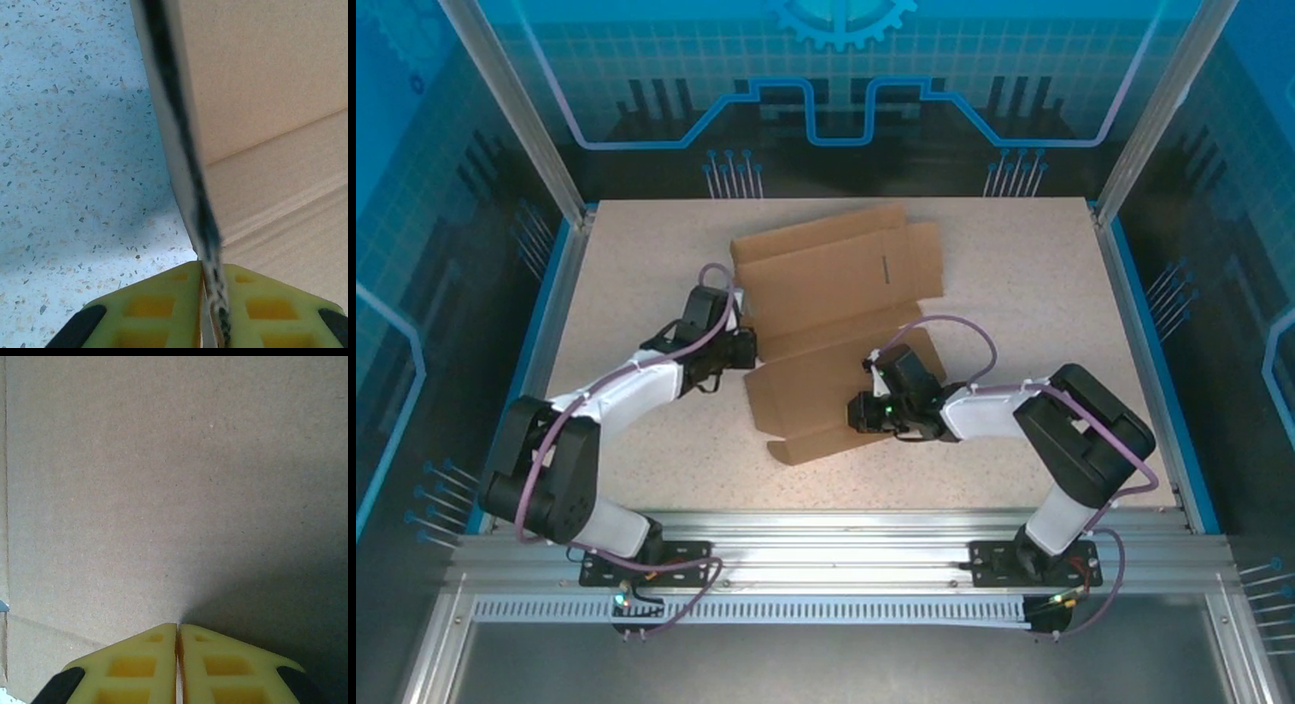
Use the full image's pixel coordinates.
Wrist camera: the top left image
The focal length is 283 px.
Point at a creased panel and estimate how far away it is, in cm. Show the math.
Pixel: (324, 145)
Opposite edges: (314, 122), (344, 183)
Size in pixels = sqrt((344 - 314)**2 + (183 - 122)**2) = 68 px
Real size ~ 4.8 cm
Depth = focal length * real size / size in pixels = 283 * 4.8 / 68 = 20.0 cm
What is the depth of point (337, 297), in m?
0.178
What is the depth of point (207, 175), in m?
0.174
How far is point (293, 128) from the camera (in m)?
0.189
